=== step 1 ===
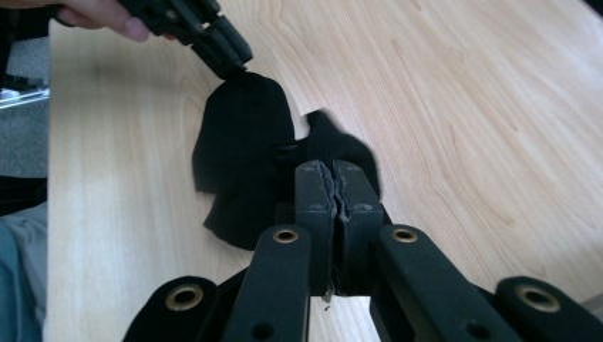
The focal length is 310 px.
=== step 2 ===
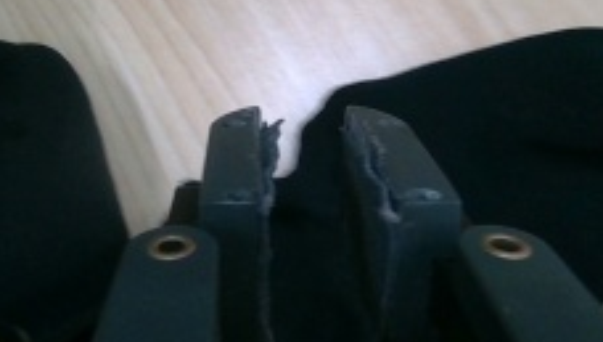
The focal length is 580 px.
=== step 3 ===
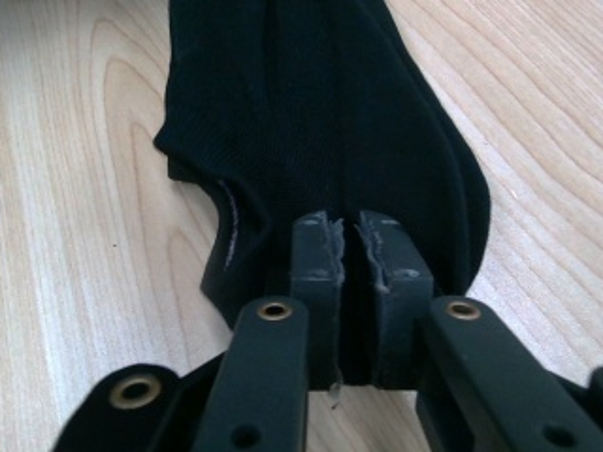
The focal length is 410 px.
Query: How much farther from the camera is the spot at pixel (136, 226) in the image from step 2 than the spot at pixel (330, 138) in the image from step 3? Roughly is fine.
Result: 6 cm.
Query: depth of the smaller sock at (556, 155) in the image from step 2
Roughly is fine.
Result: 17 cm.
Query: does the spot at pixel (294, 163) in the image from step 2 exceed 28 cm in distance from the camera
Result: No.
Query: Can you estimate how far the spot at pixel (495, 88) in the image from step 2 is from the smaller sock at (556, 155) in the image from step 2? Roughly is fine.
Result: 3 cm.
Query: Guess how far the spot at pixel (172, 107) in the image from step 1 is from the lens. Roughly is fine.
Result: 29 cm.
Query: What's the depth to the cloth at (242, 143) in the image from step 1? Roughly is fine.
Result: 26 cm.
